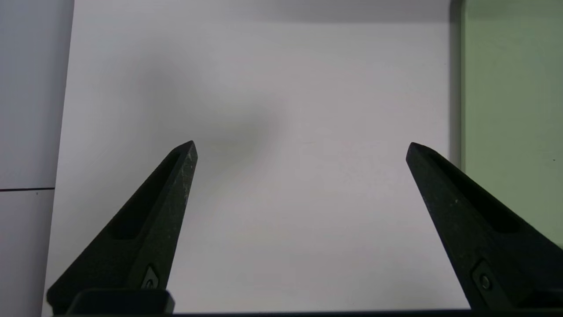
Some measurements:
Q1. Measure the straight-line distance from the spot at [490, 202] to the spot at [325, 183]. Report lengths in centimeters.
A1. about 20.6 cm

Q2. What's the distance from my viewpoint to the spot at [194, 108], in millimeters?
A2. about 307 mm

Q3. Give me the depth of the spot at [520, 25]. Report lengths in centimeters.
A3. about 28.4 cm

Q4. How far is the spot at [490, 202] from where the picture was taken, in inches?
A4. about 3.3 in

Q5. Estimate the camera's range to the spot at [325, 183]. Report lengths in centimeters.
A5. about 28.9 cm

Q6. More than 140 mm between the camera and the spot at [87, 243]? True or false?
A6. true

